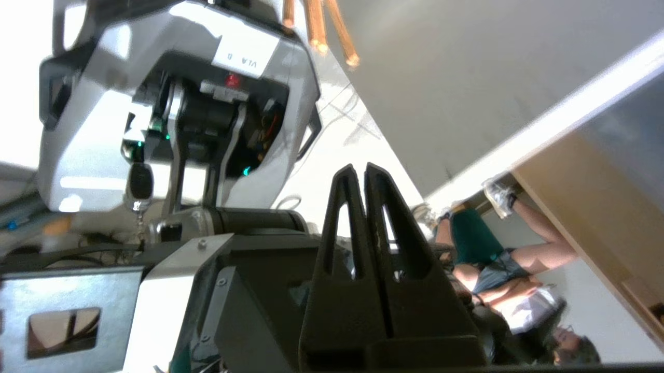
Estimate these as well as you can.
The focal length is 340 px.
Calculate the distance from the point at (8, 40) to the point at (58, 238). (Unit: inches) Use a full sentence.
The point at (8, 40) and the point at (58, 238) are 28.6 inches apart.

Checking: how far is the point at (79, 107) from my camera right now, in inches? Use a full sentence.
Looking through the camera, the point at (79, 107) is about 23.8 inches away.

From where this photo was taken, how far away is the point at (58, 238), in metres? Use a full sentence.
In camera coordinates, the point at (58, 238) has a depth of 1.157 metres.

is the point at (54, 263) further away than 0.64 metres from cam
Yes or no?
No

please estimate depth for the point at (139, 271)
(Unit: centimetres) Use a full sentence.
The point at (139, 271) sits 31.9 centimetres from the camera.

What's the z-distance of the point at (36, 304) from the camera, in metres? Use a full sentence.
The distance from the camera to the point at (36, 304) is 0.288 metres.

